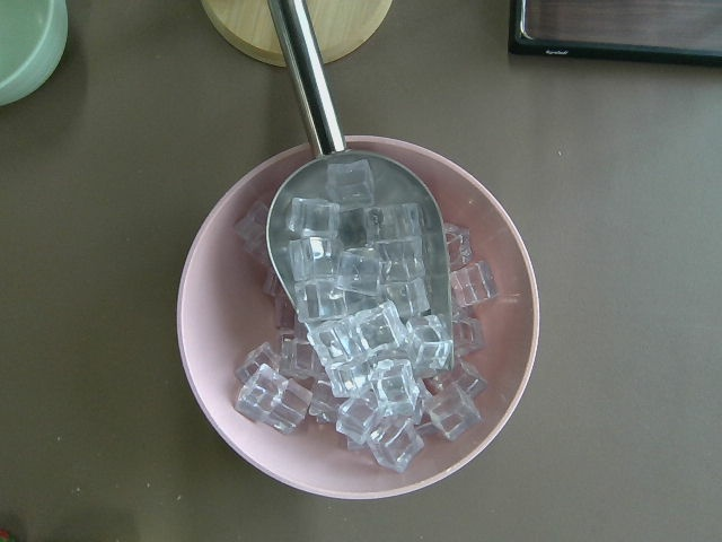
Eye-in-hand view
<question>I want to know how far pixel (70, 32) is from the camera.</question>
<answer>about 15.4 inches</answer>
<question>I want to know how far pixel (521, 484) is from the camera.</question>
<answer>about 14.8 inches</answer>
<question>I want to know how far pixel (212, 258) is from the camera.</question>
<answer>about 11.9 inches</answer>
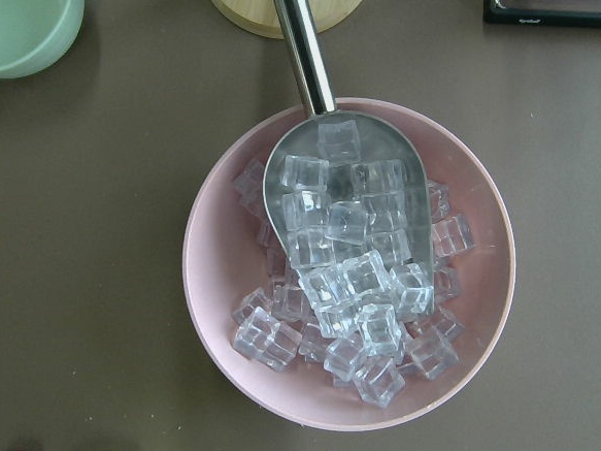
<question>I want to know how far pixel (143, 250) is from the camera.</question>
<answer>about 15.4 inches</answer>
<question>I want to know how far pixel (151, 260) is from the camera.</question>
<answer>about 15.4 inches</answer>
<question>I want to know how far pixel (222, 179) is from the camera.</question>
<answer>about 11.9 inches</answer>
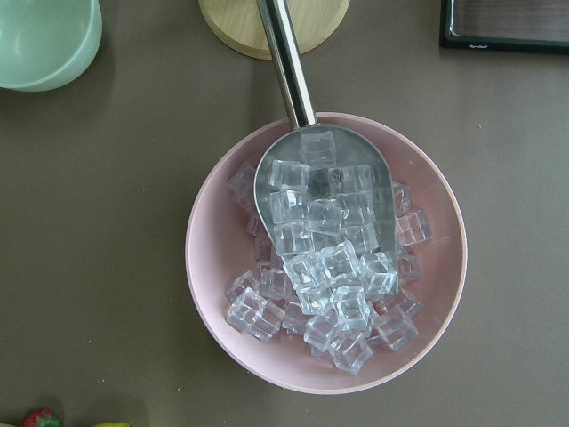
<question>I want to know how far pixel (314, 266) is from the camera.</question>
<answer>about 11.8 inches</answer>
<question>I want to know how far pixel (402, 353) is from the camera.</question>
<answer>about 11.7 inches</answer>
<question>I want to know how far pixel (378, 231) is from the camera.</question>
<answer>about 11.7 inches</answer>
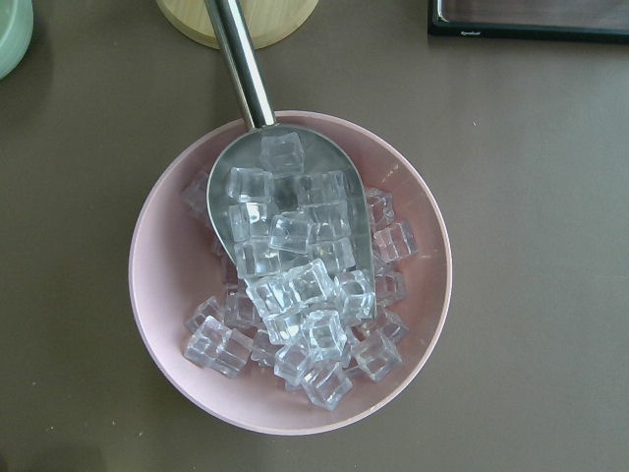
<question>I want to know how far pixel (389, 238) is from the camera.</question>
<answer>about 12.7 inches</answer>
<question>I want to know how far pixel (139, 187) is from the camera.</question>
<answer>about 14.9 inches</answer>
<question>I want to know how far pixel (29, 56) is from the camera.</question>
<answer>about 15.0 inches</answer>
